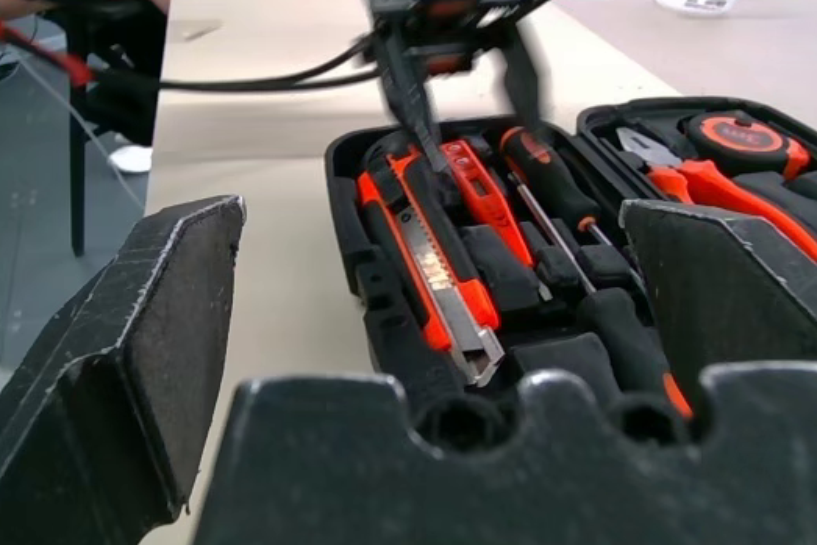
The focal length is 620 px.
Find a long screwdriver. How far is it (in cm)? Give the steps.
Position in the image: (538, 166)
Edge pixels: (543, 203), (572, 177)
Span in pixels = √((572 − 543)² + (203 − 177)²) = 39 px
Physical span ≈ 2.0 cm
Depth = focal length × physical span / span in pixels = 620 × 2.0 / 39 = 31.8 cm
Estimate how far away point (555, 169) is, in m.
0.314
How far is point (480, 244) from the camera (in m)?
0.269
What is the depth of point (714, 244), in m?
0.076
